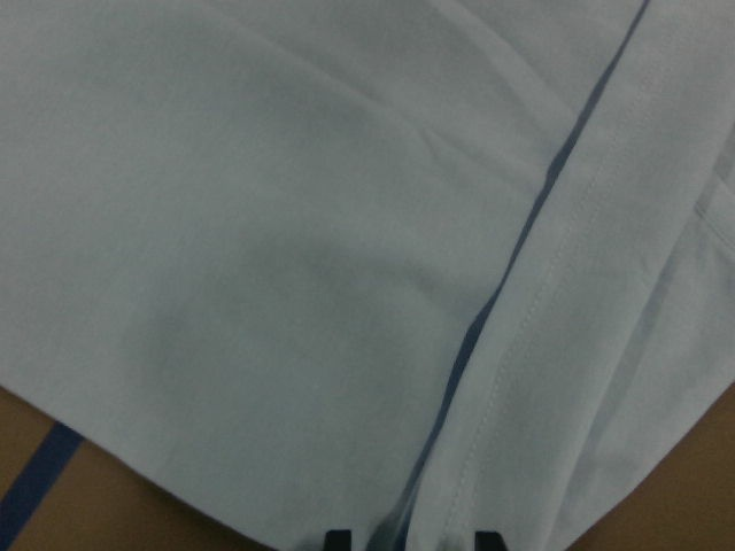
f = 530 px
Query: How far apart, point to point, are the spot at (85,219) and the spot at (156,82)?
[A] 51 mm
[B] 26 mm
Result: A
Query: In this picture, how far from the camera is the spot at (85,219)?
[A] 165 mm
[B] 358 mm
Result: A
Query: Depth to the spot at (156,82), please.
[A] 49 mm
[B] 26 mm
[C] 175 mm
[D] 92 mm
Result: C
Query: How far is the spot at (87,393) from the spot at (716,136)?
[A] 774 mm
[B] 425 mm
[C] 233 mm
Result: C
Query: What is the distance between the camera and the spot at (534,416)?
[A] 171 mm
[B] 359 mm
Result: A
